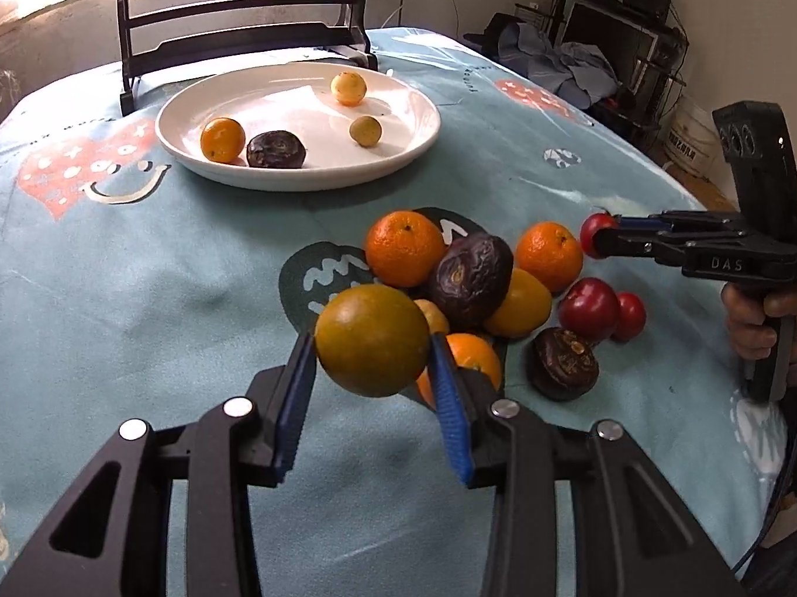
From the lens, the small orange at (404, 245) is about 19 cm away.
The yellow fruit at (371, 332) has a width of 4 cm.
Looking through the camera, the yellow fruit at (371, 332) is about 11 cm away.
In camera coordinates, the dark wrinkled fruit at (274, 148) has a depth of 24 cm.
